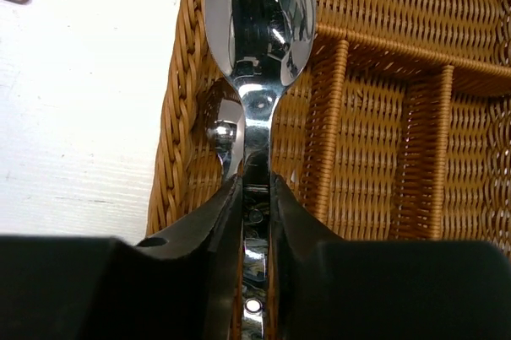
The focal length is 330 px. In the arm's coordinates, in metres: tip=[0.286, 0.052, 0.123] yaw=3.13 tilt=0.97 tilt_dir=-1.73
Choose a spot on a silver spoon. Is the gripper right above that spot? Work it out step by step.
Silver spoon: pixel (259, 1)
Going straight down, the gripper lands at: (256, 181)
Offset right in the image ≈ -0.003 m
Offset up in the image ≈ 0.072 m
Image right, in the arm's axes = (cos(yaw), sin(yaw)) = (cos(3.13), sin(3.13)) = (-1.000, 0.012)
Image up, in the arm's axes = (-sin(yaw), cos(yaw)) = (-0.012, -1.000)
Move = offset right * image right + offset up * image up = -0.003 * (-1.000, 0.012) + 0.072 * (-0.012, -1.000) = (0.002, -0.072) m
New position = tip + move = (0.286, 0.052) + (0.002, -0.072) = (0.288, -0.020) m
Length of the move = sqrt(0.002^2 + (-0.072)^2) = 0.072 m
Lined up (within 0.02 m)? 0.072 >= 0.02, so no
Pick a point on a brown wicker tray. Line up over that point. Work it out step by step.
Brown wicker tray: pixel (408, 123)
Going straight down, the gripper lands at: (256, 181)
Offset right in the image ≈ 0.144 m
Offset up in the image ≈ 0.044 m
Image right, in the arm's axes = (cos(yaw), sin(yaw)) = (cos(3.13), sin(3.13)) = (-1.000, 0.012)
Image up, in the arm's axes = (-sin(yaw), cos(yaw)) = (-0.012, -1.000)
Move = offset right * image right + offset up * image up = 0.144 * (-1.000, 0.012) + 0.044 * (-0.012, -1.000) = (-0.145, -0.042) m
New position = tip + move = (0.286, 0.052) + (-0.145, -0.042) = (0.141, 0.010) m
Length of the move = sqrt((-0.145)^2 + (-0.042)^2) = 0.151 m
Lined up already (within 0.02 m)? 0.151 >= 0.02, so no
